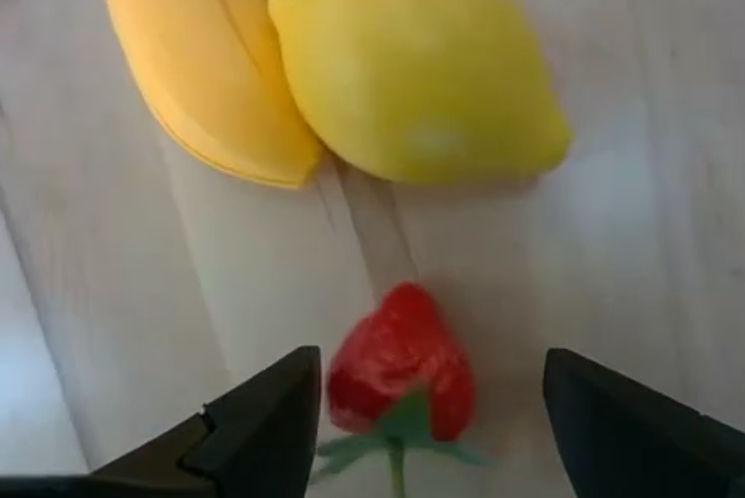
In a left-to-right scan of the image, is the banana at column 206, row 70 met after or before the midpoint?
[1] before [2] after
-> 1
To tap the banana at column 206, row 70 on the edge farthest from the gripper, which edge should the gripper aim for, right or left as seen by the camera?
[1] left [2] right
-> 1
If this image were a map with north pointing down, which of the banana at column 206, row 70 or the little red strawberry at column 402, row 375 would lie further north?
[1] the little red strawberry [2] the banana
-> 1
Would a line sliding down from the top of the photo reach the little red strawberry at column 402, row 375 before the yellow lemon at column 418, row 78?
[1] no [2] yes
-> 1
